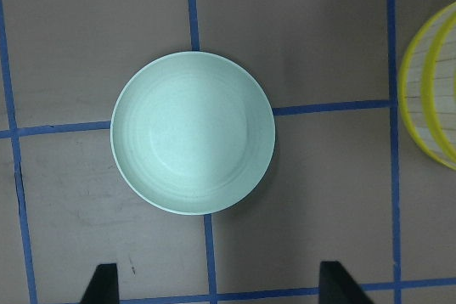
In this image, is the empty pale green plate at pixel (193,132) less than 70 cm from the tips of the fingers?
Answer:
Yes
